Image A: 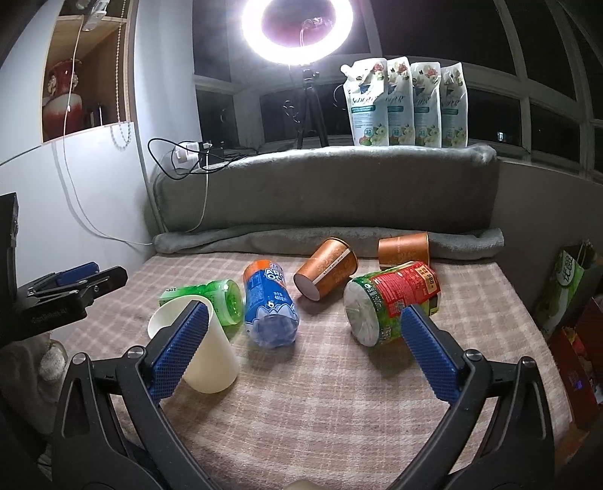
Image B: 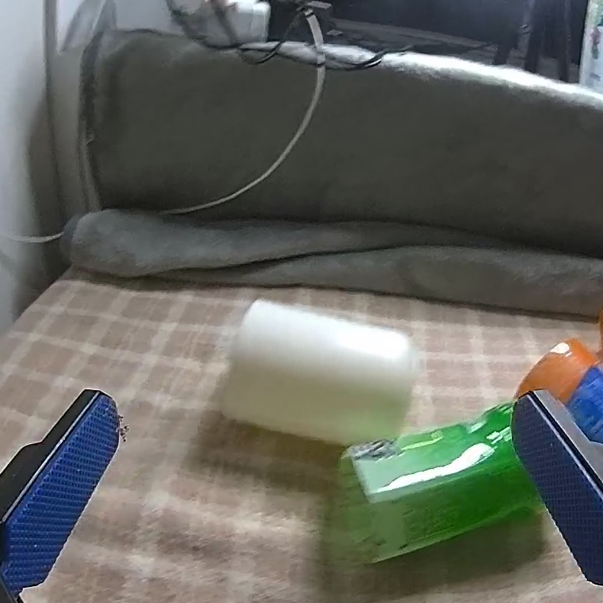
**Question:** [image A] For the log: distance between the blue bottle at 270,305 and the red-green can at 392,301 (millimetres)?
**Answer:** about 132 millimeters

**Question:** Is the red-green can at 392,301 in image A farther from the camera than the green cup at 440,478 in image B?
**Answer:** yes

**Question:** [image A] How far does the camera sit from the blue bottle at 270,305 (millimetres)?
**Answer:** about 251 millimeters

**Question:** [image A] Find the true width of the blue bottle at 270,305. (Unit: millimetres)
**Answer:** about 59 millimeters

